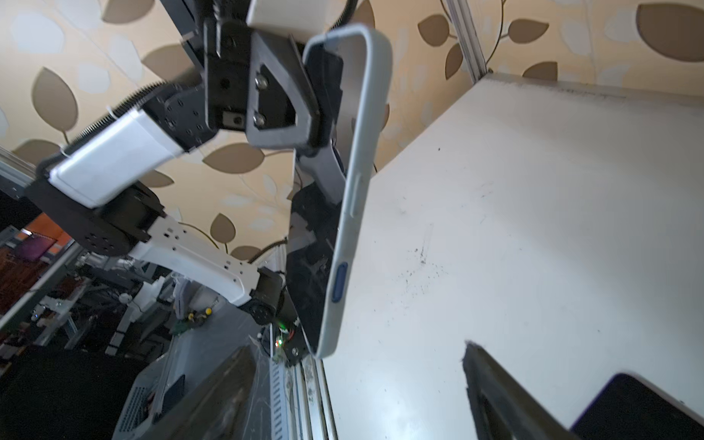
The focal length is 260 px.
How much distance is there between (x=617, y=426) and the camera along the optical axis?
24.7cm

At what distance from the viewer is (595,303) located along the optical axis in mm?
311

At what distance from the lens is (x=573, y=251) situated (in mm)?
354

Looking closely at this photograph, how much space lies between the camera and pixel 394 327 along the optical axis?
17.86 inches

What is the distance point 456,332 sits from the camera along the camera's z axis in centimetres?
38.7

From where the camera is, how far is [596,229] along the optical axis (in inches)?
13.90

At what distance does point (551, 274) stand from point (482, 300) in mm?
96

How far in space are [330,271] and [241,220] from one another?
0.739 meters

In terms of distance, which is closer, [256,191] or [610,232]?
[610,232]

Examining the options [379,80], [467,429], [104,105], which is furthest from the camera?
[104,105]

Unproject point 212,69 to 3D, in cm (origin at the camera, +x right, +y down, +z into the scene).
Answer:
(-10.1, -10.2, 18.6)

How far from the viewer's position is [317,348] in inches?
6.21

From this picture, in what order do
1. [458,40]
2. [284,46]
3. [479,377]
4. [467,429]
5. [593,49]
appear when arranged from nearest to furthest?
[479,377]
[284,46]
[467,429]
[593,49]
[458,40]

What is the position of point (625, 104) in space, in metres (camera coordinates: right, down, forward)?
(0.470, -0.185, 0.434)

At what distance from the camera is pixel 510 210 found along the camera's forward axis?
447 mm

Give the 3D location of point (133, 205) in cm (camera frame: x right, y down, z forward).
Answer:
(-33.1, -2.1, 39.1)

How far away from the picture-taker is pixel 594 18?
0.433 meters

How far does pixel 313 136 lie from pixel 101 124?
30.9 centimetres

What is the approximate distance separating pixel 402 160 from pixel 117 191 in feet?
2.002

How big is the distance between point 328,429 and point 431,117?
783mm

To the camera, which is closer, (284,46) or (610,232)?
(284,46)

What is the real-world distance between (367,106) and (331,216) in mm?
53
